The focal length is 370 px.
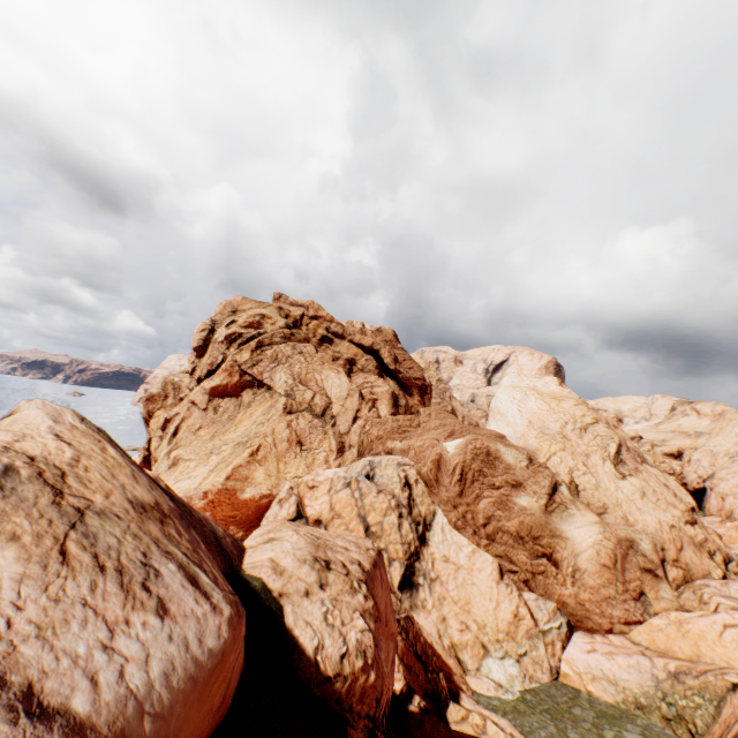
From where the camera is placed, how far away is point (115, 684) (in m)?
2.77

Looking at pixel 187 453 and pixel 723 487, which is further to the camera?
pixel 723 487

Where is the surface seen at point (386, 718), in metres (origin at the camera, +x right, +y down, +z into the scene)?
(0.40, 7.77, 8.19)

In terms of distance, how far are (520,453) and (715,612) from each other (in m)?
13.8

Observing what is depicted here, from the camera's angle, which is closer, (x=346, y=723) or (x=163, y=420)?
(x=346, y=723)

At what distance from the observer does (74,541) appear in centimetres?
348

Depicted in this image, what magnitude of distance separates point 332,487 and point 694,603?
25.7m

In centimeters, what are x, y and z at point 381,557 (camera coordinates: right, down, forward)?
(35, 538, 1053)

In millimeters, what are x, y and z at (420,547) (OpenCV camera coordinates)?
(3668, 12734, 26375)

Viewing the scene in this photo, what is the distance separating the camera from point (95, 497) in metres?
4.21

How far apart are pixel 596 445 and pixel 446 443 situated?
14.2 meters

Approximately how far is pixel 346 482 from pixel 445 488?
25.3 feet

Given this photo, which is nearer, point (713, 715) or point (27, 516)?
point (27, 516)

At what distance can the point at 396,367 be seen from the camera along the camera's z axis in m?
48.8

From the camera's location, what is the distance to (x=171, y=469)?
33906mm

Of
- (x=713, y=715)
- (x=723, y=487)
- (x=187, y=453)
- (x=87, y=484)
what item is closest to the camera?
(x=87, y=484)

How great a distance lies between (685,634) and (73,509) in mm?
31683

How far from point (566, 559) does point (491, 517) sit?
212 inches

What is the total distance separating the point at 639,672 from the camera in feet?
67.1

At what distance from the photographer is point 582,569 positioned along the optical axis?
81.3 feet

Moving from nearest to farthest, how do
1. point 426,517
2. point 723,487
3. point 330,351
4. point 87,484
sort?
point 87,484 → point 426,517 → point 330,351 → point 723,487

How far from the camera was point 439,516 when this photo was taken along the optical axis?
28.3m

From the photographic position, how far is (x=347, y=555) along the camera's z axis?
9.08 metres
